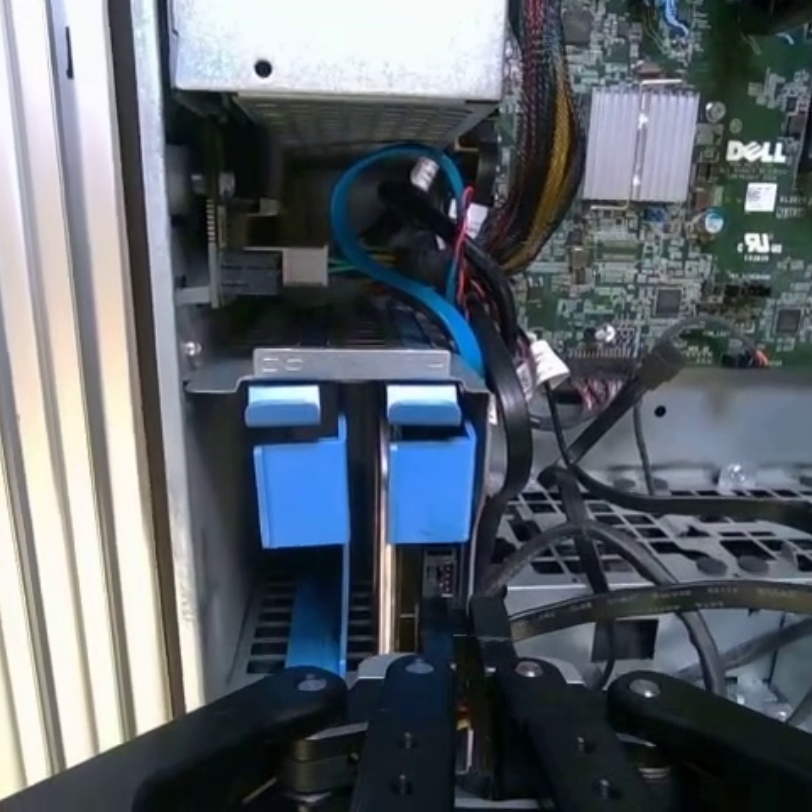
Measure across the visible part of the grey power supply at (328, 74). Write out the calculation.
True size: about 6.2 cm
Edge pixels: (171, 74), (501, 74)
Size in pixels = 501 - 171 = 330 px
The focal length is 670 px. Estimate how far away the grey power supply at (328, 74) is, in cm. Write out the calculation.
Distance = focal length * true size / size in pixels = 670 * 6.2 / 330 = 12.6 cm
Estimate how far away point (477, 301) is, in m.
0.209
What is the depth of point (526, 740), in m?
0.091
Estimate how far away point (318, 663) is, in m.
0.220
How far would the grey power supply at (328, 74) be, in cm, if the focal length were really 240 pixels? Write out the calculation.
Distance = focal length * true size / size in pixels = 240 * 6.2 / 330 = 4.5 cm
